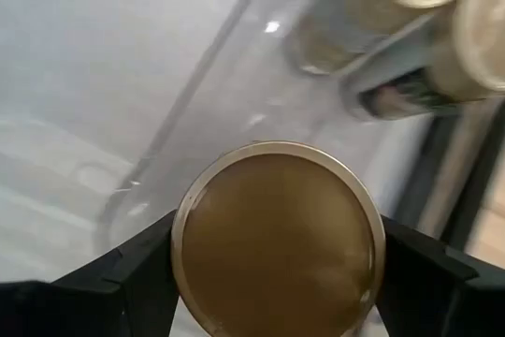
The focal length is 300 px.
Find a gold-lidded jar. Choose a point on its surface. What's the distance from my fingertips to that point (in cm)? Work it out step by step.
Where the fingertips would meet: at (271, 221), depth ≈ 10.9 cm
Gold-lidded jar: at (278, 247), depth ≈ 8.1 cm
Ahead = object depth - fingertip depth = 8.1 - 10.9 = -2.8 cm
Right of the fingertips ≈ -0.1 cm
Down from the fingertips ≈ 0.2 cm
Straight-line distance = sqrt(ahead^2 + right^2 + down^2) = sqrt((-2.8)^2 + (-0.1)^2 + 0.2^2) = 2.8 cm
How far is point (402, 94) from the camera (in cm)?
20.1
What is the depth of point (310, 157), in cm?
8.2
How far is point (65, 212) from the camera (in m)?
0.220
